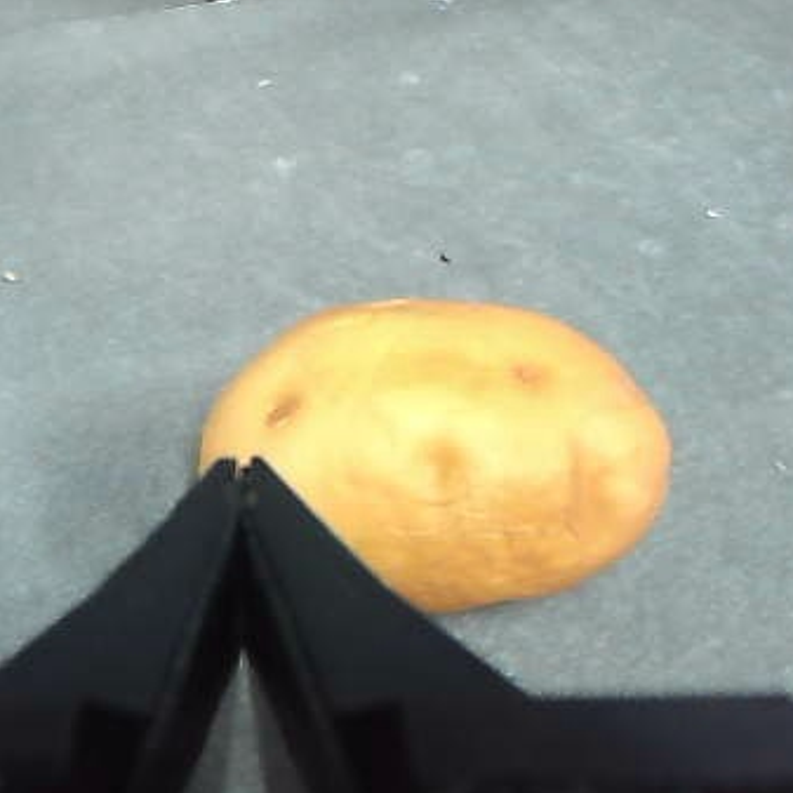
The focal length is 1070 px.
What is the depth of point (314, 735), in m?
0.080
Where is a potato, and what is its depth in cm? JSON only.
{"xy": [445, 445], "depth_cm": 19.2}
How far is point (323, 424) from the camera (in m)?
0.198
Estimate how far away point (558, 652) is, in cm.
22.3
